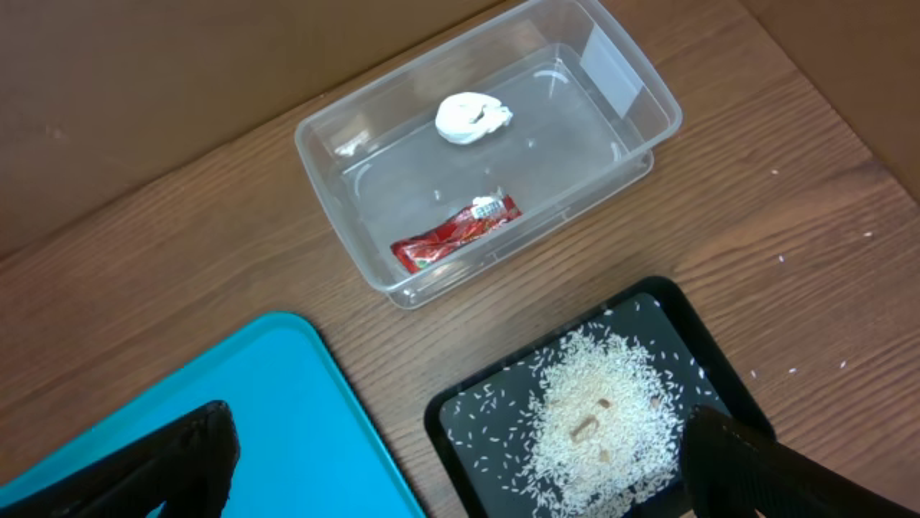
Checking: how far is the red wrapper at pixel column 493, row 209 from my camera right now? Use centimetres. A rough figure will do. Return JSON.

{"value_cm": 49}

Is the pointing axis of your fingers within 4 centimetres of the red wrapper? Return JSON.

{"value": false}

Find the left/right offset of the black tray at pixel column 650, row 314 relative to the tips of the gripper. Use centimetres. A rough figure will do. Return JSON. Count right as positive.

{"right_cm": 19}

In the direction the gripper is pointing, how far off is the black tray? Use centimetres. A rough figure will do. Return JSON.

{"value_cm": 33}

